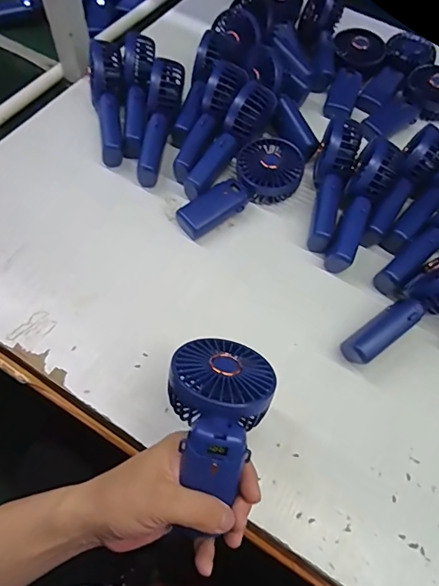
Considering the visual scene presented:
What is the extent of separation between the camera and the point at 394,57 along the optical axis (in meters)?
0.713

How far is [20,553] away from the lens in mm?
322

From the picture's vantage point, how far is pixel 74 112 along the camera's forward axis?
0.652 metres

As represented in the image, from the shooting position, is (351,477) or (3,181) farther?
(3,181)

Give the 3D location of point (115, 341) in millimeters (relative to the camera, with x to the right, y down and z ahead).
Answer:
(-114, 53, 485)

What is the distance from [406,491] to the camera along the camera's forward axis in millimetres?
427

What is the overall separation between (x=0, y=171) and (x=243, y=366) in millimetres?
451

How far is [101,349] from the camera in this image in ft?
1.575

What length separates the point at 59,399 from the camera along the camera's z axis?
1.566ft

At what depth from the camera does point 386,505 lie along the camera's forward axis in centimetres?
42.0

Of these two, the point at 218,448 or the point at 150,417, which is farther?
the point at 150,417

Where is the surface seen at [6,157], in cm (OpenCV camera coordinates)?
(-29.5, -18.7, 61.2)

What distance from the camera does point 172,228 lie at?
568mm

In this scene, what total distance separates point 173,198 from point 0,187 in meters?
0.227

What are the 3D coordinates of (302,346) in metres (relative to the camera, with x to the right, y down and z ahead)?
(0.094, 0.061, 0.502)

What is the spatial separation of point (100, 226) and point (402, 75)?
54.0 cm

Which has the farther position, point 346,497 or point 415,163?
point 415,163

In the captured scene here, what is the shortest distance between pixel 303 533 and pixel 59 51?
0.733m

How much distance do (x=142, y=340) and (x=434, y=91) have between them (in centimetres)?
59.1

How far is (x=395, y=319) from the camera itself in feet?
1.524

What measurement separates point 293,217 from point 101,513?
0.416 metres

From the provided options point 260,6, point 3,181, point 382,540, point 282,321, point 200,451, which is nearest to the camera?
point 200,451

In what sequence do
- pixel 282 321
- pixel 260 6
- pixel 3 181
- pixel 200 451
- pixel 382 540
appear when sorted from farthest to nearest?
pixel 260 6
pixel 3 181
pixel 282 321
pixel 382 540
pixel 200 451
